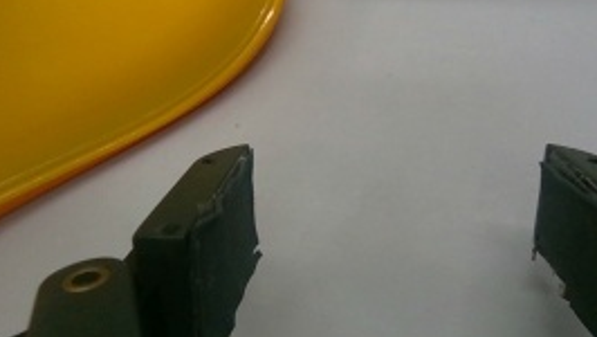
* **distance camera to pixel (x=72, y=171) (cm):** 15.2
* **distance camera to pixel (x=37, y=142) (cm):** 14.2
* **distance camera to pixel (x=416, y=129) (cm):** 13.9
